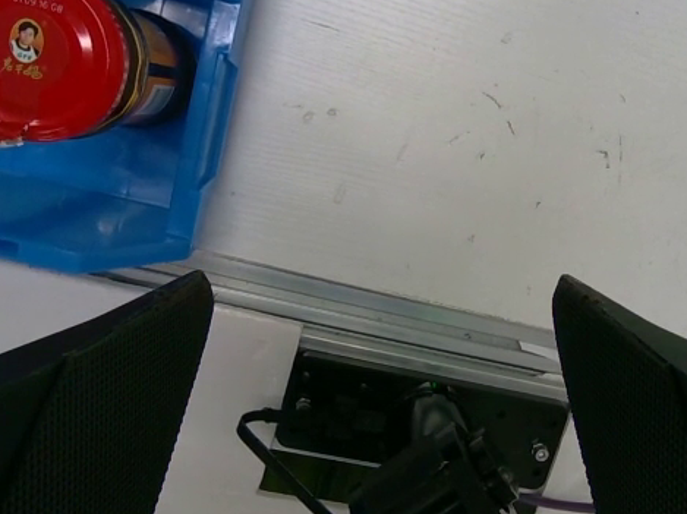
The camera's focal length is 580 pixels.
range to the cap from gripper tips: 16.3 cm
